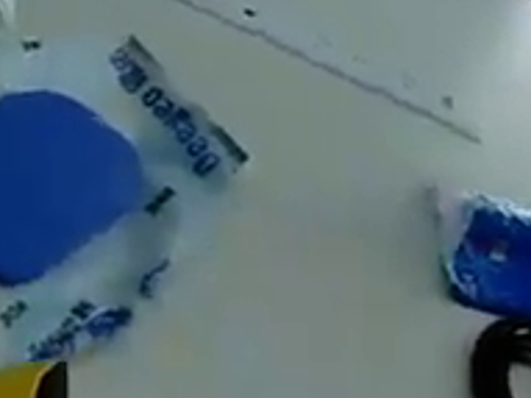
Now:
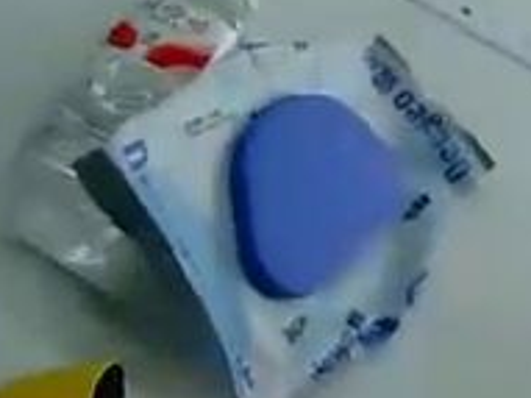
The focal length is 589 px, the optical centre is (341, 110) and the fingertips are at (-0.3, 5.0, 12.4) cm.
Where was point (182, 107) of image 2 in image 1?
out of view
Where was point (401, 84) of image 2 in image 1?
[151, 82]
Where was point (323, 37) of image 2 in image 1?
[60, 37]
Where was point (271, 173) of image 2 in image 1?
out of view
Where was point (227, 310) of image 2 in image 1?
out of view
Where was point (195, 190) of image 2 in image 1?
out of view
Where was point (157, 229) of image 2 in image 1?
out of view
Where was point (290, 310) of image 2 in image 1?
[10, 295]
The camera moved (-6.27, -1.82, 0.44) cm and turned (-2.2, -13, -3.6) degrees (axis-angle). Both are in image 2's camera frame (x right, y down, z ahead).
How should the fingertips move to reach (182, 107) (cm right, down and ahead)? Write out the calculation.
Match in image 1: out of view, so can't triangulate
Estimated depth ≈ 19.0 cm
Right of the camera ≈ -5.3 cm
Down from the camera ≈ -0.1 cm
Offset = (right, down, depth) - fingertips = (-5.3, -0.1, 19.0) - (-0.3, 5.0, 12.4) = (-5.0, -5.1, 6.6) cm
If I closed now, would that point be between the fingertips? no
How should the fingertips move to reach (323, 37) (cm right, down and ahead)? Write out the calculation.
Match in image 1: (60, 37)
Lens distortion: too large to triangulate
Estimated depth ≈ 36.7 cm
Right of the camera = (x - centre x) * depth / focal length = (323 - 341) * 36.7 / 589 = -1.1 cm
Down from the camera = (y - centre y) * depth / focal length = (37 - 110) * 36.7 / 589 = -4.5 cm
Offset = (right, down, depth) - fingertips = (-1.1, -4.5, 36.7) - (-0.3, 5.0, 12.4) = (-0.8, -9.5, 24.3) cm
If I closed now, would that point be between the fingertips? no
